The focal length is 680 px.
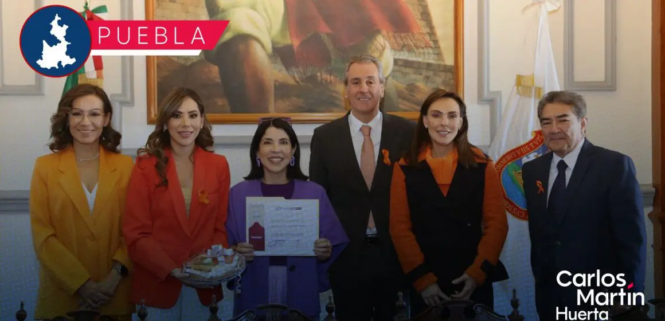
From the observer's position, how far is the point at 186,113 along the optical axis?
135 inches

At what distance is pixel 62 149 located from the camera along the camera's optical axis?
138 inches

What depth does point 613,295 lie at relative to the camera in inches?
129

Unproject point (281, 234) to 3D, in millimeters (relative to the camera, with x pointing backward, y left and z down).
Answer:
(-3301, 249, 358)

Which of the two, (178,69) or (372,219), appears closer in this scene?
(372,219)

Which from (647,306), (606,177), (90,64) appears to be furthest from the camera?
(90,64)

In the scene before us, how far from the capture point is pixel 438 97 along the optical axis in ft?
11.3

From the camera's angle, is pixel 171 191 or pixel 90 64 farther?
pixel 90 64

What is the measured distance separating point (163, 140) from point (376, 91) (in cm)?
114

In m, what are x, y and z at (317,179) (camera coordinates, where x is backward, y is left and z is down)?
(-3.63, 0.08, 0.10)

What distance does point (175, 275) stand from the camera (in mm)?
3213

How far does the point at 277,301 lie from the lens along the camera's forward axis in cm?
326

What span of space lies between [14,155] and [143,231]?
67.9 inches

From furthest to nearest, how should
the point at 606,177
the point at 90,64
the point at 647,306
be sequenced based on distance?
1. the point at 90,64
2. the point at 606,177
3. the point at 647,306

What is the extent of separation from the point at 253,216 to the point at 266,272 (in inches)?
11.1

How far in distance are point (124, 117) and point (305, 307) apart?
201 cm

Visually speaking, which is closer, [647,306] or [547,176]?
[647,306]

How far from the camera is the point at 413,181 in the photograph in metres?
3.41

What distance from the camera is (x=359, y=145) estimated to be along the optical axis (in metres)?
3.67

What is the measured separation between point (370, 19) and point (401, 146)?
1.29 metres

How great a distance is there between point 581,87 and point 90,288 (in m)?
3.36

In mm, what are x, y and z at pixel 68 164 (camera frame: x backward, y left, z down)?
(-3439, 1335, 19)

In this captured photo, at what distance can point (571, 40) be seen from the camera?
463 cm
